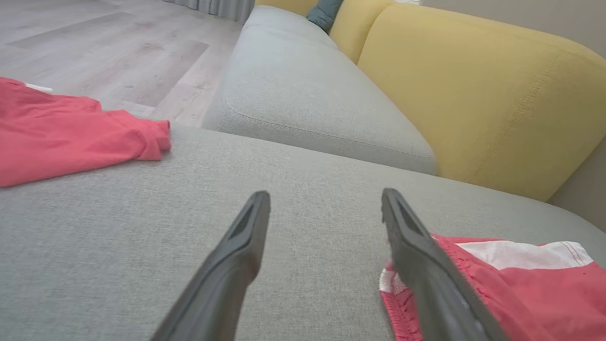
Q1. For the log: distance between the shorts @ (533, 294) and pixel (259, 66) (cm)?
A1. 74.7cm.

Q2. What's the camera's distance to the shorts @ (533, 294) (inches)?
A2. 10.0in.

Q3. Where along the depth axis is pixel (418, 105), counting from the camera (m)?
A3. 0.894m.

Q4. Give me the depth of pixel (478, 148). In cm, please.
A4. 64.4cm.

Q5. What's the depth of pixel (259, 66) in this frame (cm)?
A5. 78.1cm.

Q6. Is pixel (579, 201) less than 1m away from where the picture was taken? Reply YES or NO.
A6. YES.

